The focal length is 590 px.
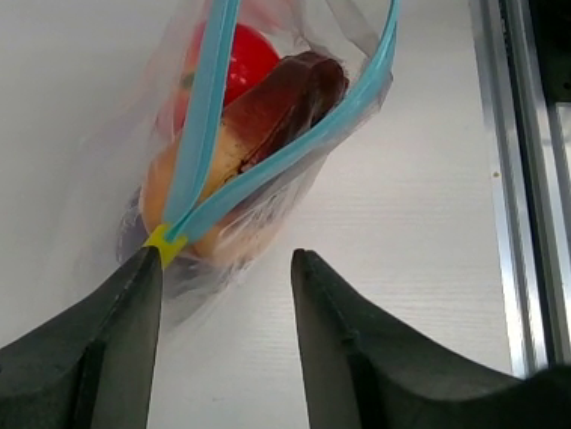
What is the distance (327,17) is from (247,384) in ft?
1.031

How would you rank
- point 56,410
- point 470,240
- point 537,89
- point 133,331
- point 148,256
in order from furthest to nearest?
point 537,89, point 470,240, point 148,256, point 133,331, point 56,410

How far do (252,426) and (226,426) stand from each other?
0.018m

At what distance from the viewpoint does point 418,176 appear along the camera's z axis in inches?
18.75

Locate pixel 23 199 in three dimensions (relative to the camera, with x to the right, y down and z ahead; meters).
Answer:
(-0.204, -0.012, 0.442)

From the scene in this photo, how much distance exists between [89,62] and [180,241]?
14.85 inches

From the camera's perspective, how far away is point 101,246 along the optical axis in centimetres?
43.8

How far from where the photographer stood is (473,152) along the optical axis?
48.7 cm

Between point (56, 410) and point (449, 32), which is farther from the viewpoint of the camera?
point (449, 32)

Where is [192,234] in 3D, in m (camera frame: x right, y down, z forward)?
(-0.025, 0.005, 0.158)

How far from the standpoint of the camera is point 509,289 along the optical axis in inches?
17.99

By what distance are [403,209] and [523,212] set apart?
0.097 meters

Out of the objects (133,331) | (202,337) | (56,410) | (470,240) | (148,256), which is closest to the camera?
(56,410)

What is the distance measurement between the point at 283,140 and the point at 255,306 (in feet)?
0.924

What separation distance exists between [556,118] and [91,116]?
1.263 feet

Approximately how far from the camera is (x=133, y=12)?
498mm

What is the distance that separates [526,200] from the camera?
0.481 m

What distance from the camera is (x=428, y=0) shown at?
52.6 cm

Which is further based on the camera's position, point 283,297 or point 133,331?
point 283,297

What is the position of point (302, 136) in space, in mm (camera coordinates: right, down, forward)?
(4, -21, 157)

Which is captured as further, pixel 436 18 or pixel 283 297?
pixel 436 18

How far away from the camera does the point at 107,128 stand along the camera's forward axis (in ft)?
1.525

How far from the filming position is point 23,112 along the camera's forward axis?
1.519ft
